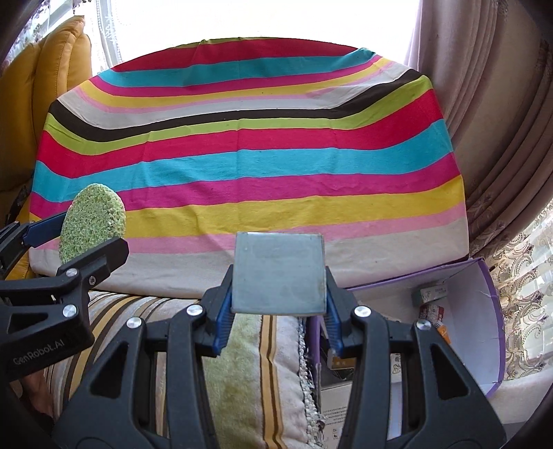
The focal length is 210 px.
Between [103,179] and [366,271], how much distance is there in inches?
17.62

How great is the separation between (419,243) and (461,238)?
0.094 meters

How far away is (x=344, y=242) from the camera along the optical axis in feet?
0.788

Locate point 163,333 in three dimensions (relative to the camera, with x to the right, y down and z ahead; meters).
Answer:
(-0.043, 0.045, 0.062)

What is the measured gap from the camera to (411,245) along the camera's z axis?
0.241m

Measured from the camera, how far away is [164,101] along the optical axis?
445 millimetres

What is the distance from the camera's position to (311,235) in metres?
0.097

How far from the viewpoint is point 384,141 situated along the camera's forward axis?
353mm

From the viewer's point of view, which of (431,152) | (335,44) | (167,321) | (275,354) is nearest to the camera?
(167,321)

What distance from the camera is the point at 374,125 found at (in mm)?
369

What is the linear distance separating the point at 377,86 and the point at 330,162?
9.45 inches

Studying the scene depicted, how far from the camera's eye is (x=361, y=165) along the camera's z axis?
323mm

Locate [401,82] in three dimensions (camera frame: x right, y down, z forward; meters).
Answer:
(0.253, -0.277, 0.326)

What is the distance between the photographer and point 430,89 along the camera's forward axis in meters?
0.278

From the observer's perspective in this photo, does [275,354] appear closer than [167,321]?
No

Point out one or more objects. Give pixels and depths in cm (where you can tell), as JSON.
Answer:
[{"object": "open purple box", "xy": [484, 311]}, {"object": "striped seat cushion", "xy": [259, 345], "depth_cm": 14.6}, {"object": "colourful striped cloth", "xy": [249, 162], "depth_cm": 31.0}, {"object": "flat grey square block", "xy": [279, 276], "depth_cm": 9.1}]

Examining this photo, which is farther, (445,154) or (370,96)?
(370,96)

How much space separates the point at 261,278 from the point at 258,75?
1.893 feet
